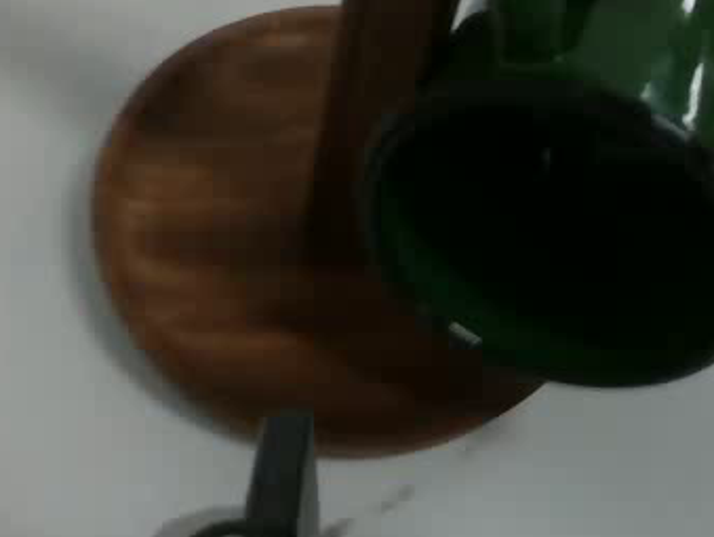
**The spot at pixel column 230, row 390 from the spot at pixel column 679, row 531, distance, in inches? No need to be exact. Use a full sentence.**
Between the spot at pixel column 230, row 390 and the spot at pixel column 679, row 531, the distance is 5 in.

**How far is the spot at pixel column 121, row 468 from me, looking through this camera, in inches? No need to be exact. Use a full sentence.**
The spot at pixel column 121, row 468 appears at a camera distance of 13 in.

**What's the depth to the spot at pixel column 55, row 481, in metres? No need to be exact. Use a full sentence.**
Measured from the camera, the spot at pixel column 55, row 481 is 0.33 m away.

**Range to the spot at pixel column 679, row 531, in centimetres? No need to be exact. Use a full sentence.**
From the lens, the spot at pixel column 679, row 531 is about 35 cm away.

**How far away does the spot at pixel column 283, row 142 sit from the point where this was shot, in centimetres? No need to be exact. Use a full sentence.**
The spot at pixel column 283, row 142 lies at roughly 38 cm from the camera.

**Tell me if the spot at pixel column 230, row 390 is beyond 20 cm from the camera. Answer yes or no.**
yes

